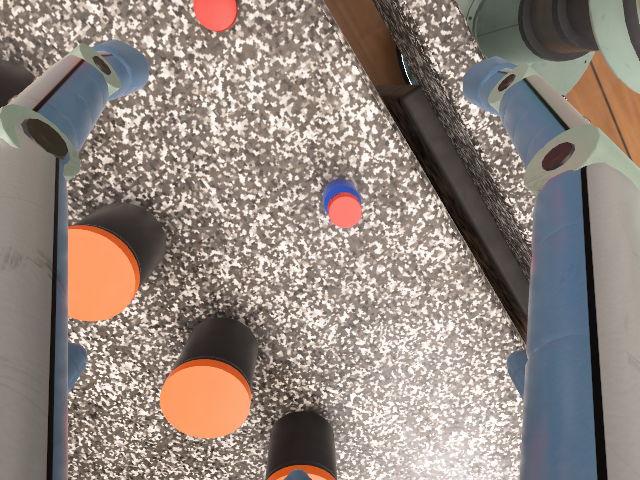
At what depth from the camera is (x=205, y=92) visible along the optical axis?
47.8 centimetres

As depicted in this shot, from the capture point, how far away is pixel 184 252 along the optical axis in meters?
0.542

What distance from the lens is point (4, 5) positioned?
0.444m

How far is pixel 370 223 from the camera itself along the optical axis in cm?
53.6

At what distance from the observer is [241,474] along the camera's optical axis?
2.201 feet

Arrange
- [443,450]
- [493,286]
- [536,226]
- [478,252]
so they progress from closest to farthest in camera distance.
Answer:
[536,226], [443,450], [478,252], [493,286]

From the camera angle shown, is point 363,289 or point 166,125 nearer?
point 166,125

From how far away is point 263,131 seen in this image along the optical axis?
49.4 centimetres

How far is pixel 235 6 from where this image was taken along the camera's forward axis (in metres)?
0.441

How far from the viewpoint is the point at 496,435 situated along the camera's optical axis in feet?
2.160

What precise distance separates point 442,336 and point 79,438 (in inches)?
21.88

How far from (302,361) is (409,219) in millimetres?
249

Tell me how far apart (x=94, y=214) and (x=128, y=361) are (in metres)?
0.236

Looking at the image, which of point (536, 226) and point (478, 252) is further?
point (478, 252)

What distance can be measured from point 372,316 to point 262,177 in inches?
9.36

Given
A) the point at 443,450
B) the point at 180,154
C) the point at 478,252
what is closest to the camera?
the point at 180,154

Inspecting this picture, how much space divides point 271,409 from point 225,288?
20.5cm

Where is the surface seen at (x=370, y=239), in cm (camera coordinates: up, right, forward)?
(0.1, 6.4, 54.3)

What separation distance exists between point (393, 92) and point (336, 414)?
21.45 inches

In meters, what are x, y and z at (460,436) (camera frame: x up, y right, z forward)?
(-0.302, 0.216, 0.657)

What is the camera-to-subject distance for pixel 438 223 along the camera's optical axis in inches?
21.20

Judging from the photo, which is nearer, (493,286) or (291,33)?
(291,33)

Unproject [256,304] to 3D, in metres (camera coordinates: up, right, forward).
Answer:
(-0.086, -0.085, 0.570)
